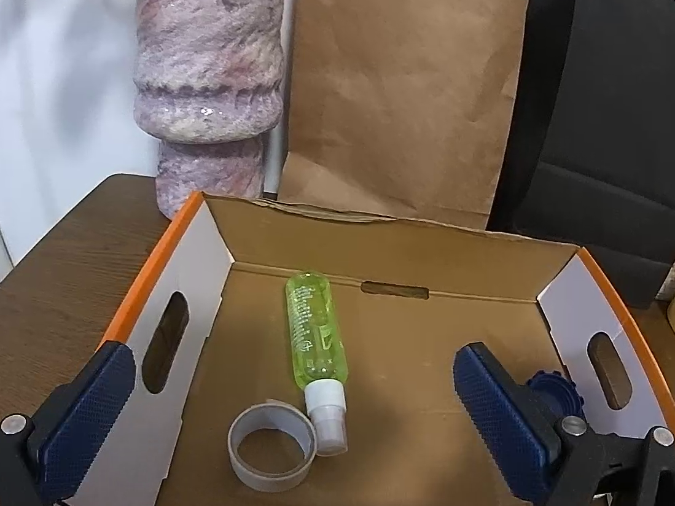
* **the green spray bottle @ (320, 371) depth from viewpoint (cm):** 19.9
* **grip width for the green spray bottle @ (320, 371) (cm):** 3.1
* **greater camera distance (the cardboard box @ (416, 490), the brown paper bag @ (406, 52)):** brown paper bag
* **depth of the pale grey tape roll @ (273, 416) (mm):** 183
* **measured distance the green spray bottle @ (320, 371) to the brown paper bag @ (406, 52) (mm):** 245
